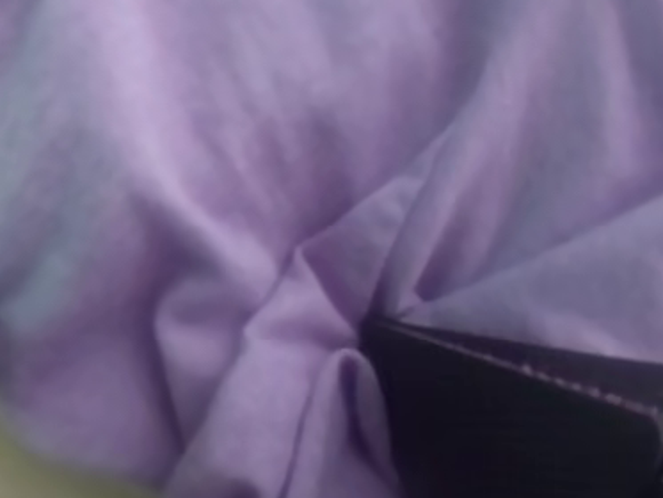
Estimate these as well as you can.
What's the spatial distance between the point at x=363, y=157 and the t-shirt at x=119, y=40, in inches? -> 1.7
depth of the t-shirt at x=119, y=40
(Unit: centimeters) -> 8.5
